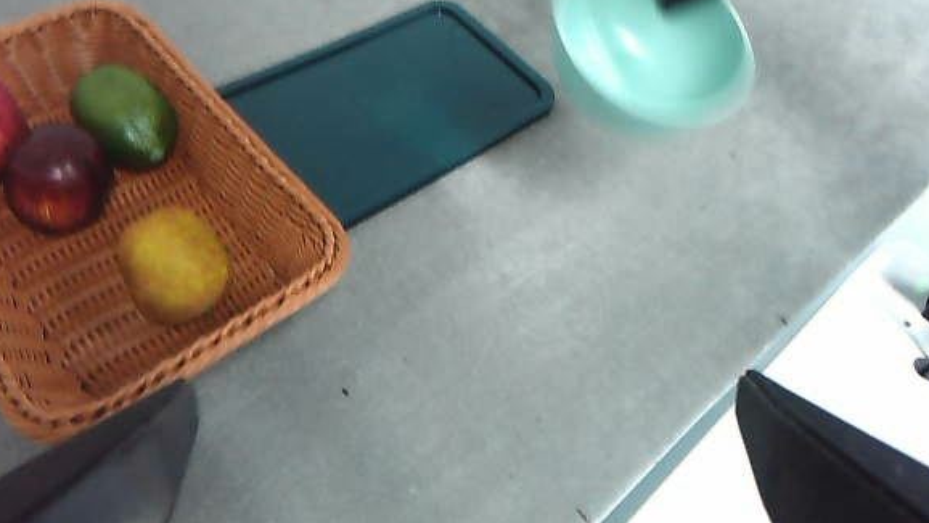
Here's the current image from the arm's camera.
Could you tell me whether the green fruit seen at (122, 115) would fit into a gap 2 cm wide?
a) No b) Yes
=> a
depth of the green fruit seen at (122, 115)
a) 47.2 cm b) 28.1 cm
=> a
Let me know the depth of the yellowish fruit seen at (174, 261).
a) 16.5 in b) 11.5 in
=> a
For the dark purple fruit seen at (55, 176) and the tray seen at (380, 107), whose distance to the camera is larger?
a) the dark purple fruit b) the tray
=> b
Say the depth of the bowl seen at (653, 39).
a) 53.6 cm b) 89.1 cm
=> a
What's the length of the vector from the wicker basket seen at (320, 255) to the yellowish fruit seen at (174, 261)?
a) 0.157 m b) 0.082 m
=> b
